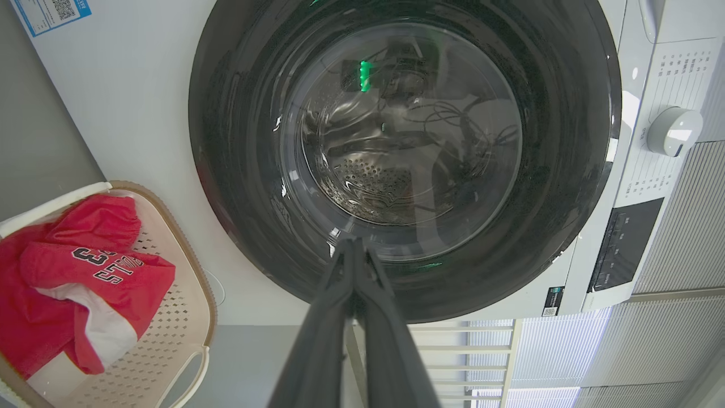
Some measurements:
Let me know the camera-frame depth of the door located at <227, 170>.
0.323 m.
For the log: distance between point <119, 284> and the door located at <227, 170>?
0.160 m.
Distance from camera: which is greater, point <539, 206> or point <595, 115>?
Point <539, 206>.
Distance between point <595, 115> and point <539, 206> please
0.107 m.
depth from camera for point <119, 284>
0.276 m.
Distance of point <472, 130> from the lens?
0.325 m.
